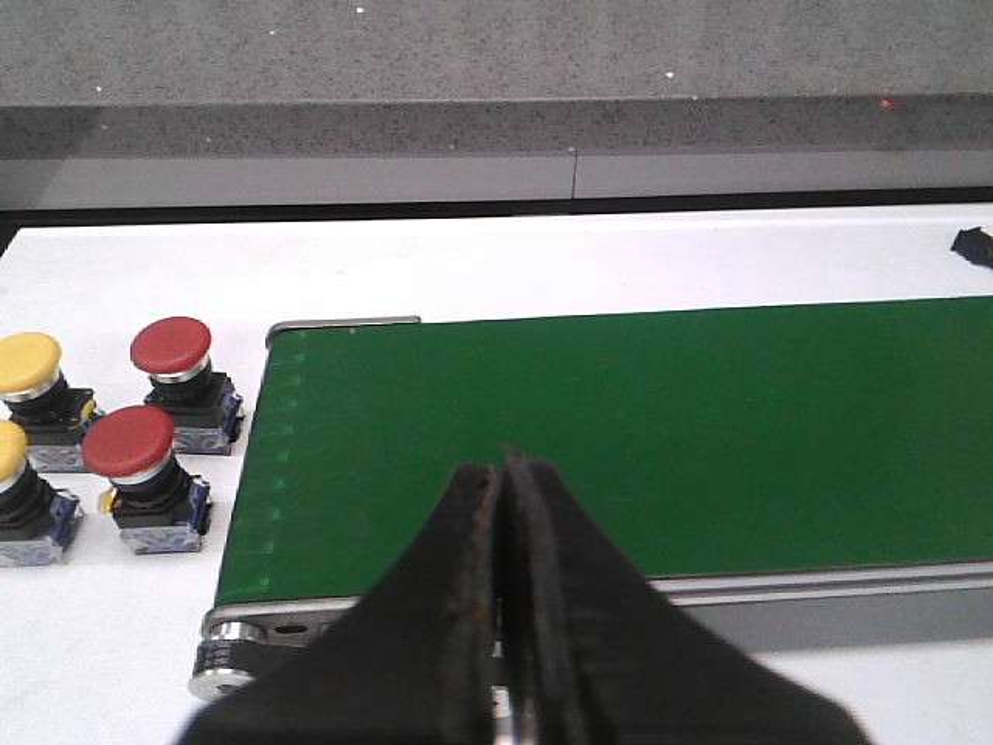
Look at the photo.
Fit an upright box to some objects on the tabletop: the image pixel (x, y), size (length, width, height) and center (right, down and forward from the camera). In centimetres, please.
- black plastic part: [162, 500], [3.5, 1.5, 5.0], [-16.1, 6.7, 36.8] cm

